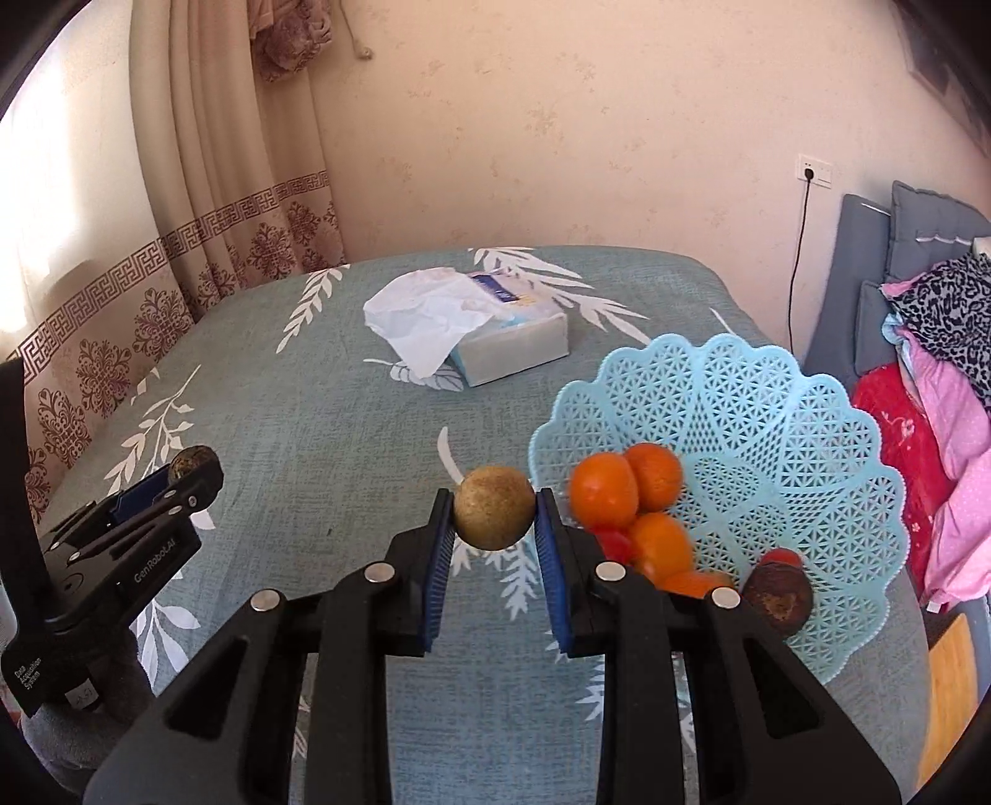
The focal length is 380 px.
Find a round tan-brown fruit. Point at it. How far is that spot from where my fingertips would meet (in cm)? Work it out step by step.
Where the fingertips would meet: pixel (494, 511), depth ≈ 12.9 cm
Round tan-brown fruit: pixel (494, 514), depth ≈ 11.1 cm
Ahead = object depth − fingertip depth = 11.1 − 12.9 = -1.8 cm
Right of the fingertips ≈ 0.0 cm
Down from the fingertips ≈ -0.4 cm
Distance = √(ahead² + right² + down²) = √((-1.8)² + 0.0² + (-0.4)²) = 1.8 cm
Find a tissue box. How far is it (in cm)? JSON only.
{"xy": [515, 347], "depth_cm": 29.3}
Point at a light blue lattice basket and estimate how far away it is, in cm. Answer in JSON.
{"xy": [762, 403], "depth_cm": 20.8}
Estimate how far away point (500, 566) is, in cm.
19.1
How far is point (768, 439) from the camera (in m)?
0.20
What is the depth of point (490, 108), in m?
0.78
